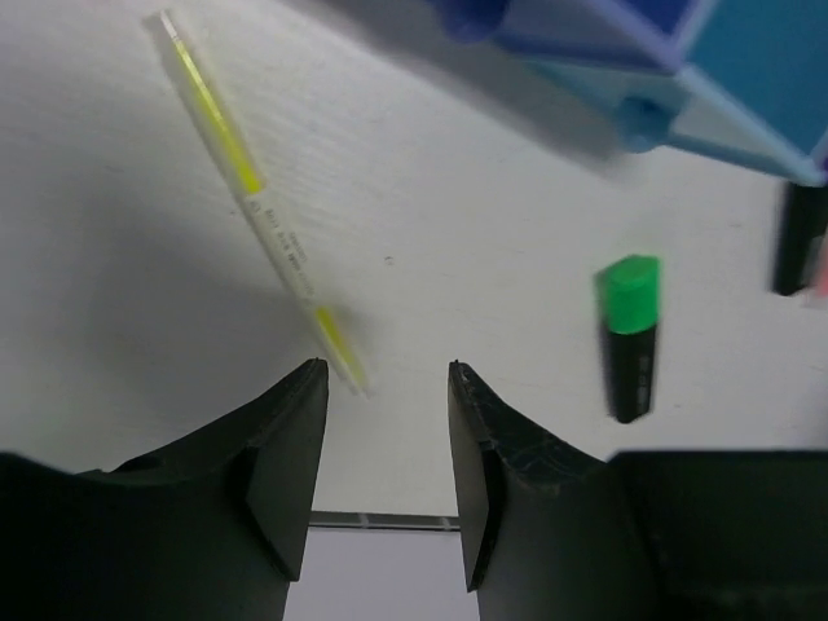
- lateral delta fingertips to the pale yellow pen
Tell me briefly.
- Probably 4.5 cm left.
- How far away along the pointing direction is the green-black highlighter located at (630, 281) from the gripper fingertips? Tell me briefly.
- Roughly 7.8 cm.
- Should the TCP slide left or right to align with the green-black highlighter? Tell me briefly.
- Right, I think.
